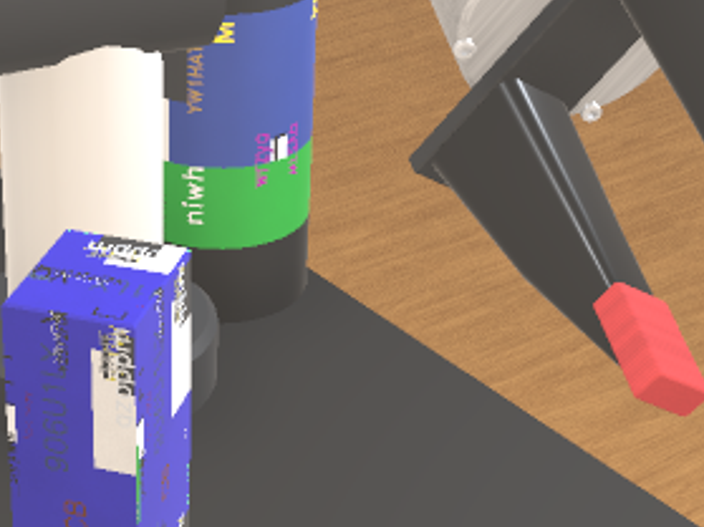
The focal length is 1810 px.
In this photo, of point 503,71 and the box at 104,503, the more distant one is the box at 104,503.
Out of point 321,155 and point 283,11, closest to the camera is point 283,11.
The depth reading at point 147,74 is 718 mm.
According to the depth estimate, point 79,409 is 501 mm from the camera.
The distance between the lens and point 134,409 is 496 mm.
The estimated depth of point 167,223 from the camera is 834 mm.
